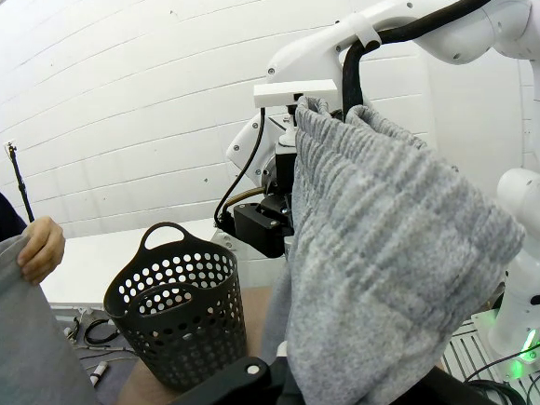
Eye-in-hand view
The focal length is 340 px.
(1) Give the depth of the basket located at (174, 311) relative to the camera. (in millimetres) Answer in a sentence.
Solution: From the viewpoint of this photo, the basket located at (174, 311) is 437 mm away.
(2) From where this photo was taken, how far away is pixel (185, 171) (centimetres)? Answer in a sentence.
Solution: The estimated depth of pixel (185, 171) from the camera is 172.2 cm.
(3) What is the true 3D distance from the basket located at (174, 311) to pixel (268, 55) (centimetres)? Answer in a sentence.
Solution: The direct distance between the basket located at (174, 311) and pixel (268, 55) works out to 135.6 cm.
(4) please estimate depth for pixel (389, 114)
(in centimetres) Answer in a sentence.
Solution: Pixel (389, 114) sits 155.4 cm from the camera.
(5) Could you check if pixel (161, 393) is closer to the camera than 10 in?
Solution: no
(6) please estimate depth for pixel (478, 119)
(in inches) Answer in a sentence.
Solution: From the lens, pixel (478, 119) is about 53.9 in away.
